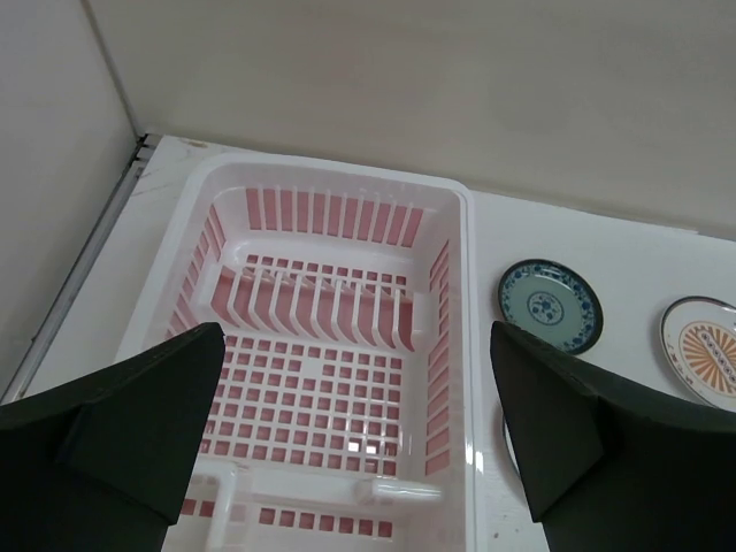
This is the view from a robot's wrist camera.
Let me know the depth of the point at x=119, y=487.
The point at x=119, y=487 sits about 0.088 m away.
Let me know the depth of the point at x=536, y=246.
The point at x=536, y=246 sits about 0.686 m away.
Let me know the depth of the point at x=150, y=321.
The point at x=150, y=321 sits about 0.390 m away.
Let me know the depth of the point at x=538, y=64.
The point at x=538, y=64 sits about 0.548 m away.
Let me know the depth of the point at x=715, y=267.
The point at x=715, y=267 sits about 0.713 m away.
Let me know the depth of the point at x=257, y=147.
The point at x=257, y=147 sits about 0.718 m away.
